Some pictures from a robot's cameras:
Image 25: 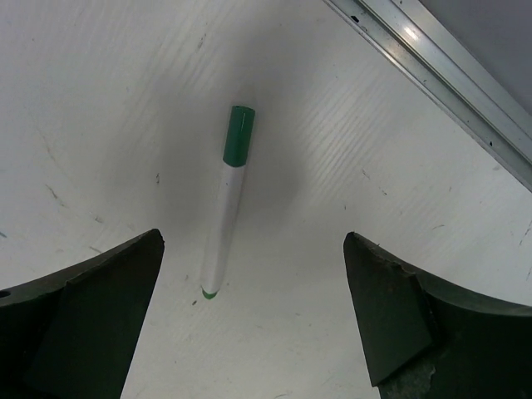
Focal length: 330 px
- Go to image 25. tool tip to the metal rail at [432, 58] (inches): 5.4
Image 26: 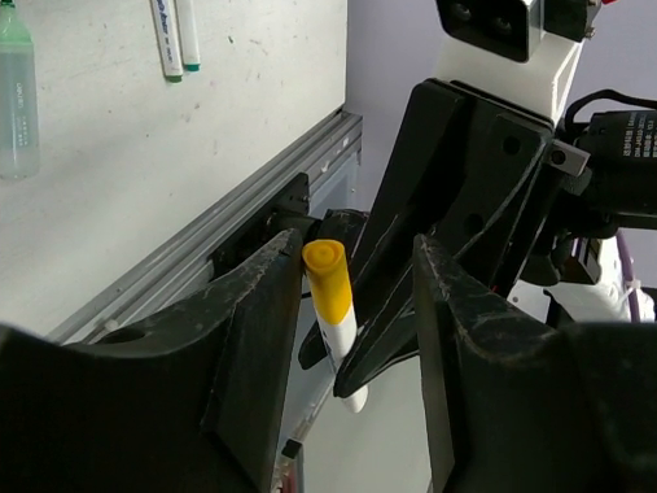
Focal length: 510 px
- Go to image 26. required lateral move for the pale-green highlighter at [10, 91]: left
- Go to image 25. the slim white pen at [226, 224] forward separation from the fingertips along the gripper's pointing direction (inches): 1.4
